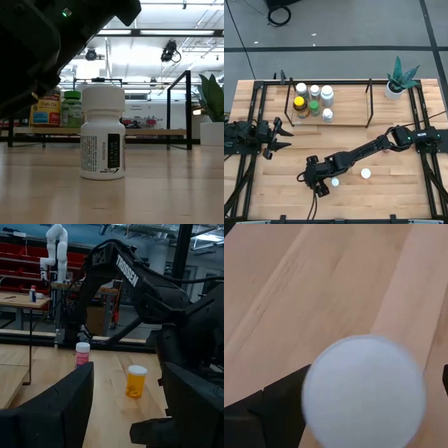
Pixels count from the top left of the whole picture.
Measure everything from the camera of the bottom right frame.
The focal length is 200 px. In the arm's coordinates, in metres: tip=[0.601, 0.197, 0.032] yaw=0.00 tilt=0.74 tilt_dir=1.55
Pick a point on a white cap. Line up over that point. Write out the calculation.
White cap: pixel (364, 391)
Going straight down, the gripper lands at: (383, 371)
Error right in the picture ≈ -0.011 m
Error up in the picture ≈ -0.014 m
Picture right, in the arm's axes = (cos(yaw), sin(yaw)) = (cos(0.00), sin(0.00)) = (1.000, 0.000)
Picture up, in the arm's axes = (-sin(yaw), cos(yaw)) = (0.000, 1.000)
Move = error right × picture right + error up × picture up = -0.011 × (1.000, 0.000) + (-0.014) × (0.000, 1.000) = (-0.011, -0.014) m
New position = tip + move = (0.601, 0.197) + (-0.011, -0.014) = (0.590, 0.183) m
Distance to move = √((-0.011)² + (-0.014)²) = 0.018 m
Lined up before moving (within 0.02 m)? 0.018 < 0.02, so yes
